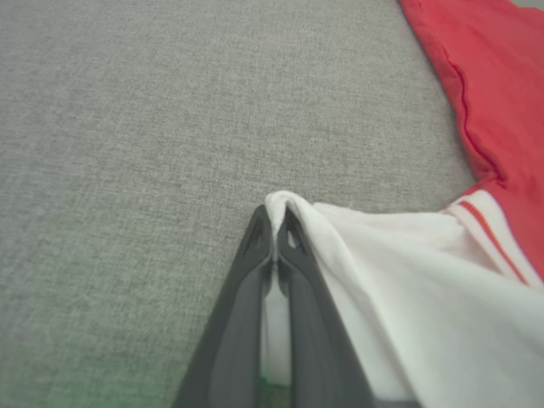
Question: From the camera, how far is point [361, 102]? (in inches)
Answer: 5.3 inches

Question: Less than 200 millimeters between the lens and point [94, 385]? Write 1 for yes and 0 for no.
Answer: 1

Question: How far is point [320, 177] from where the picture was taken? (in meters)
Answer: 0.109 meters

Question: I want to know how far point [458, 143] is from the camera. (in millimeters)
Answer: 127 millimeters

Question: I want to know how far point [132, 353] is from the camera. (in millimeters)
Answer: 77 millimeters

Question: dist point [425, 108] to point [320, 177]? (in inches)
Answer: 2.9 inches

